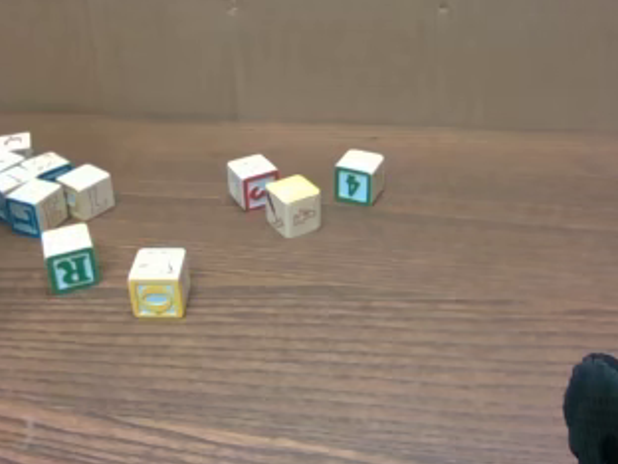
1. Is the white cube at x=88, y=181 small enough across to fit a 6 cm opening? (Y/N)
Y
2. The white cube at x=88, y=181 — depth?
About 19.1 in.
